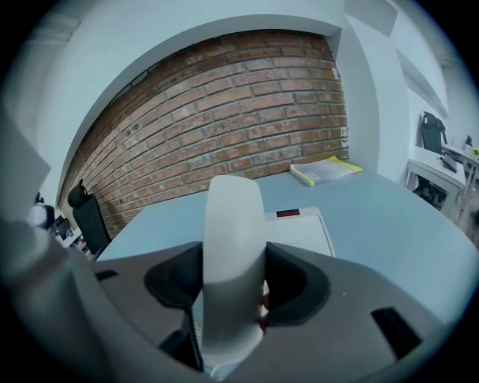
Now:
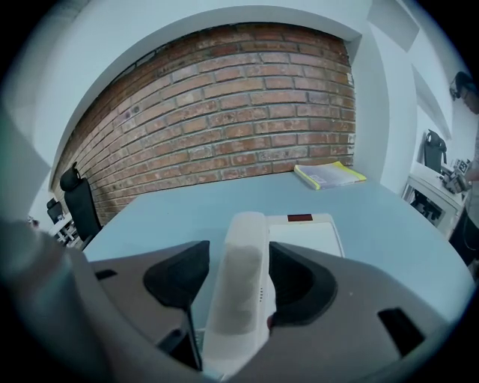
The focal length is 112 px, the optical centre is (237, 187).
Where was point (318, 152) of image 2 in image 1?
[312, 149]
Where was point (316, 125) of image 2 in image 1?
[307, 123]
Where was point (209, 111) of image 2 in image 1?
[204, 122]
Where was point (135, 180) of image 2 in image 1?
[141, 193]
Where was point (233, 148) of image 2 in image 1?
[229, 155]
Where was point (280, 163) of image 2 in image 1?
[275, 164]
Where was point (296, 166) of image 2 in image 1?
[292, 165]
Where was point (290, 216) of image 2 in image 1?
[278, 212]
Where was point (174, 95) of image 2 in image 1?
[170, 111]
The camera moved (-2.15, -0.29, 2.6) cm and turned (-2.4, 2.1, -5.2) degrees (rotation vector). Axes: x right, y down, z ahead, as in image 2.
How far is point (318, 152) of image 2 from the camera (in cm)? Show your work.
In image 1: (312, 149)
Lens distortion: too large to triangulate
Estimated depth ~ 45.4 cm
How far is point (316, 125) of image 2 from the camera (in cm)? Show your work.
In image 1: (307, 123)
Lens distortion: too large to triangulate
Estimated depth ~ 40.0 cm
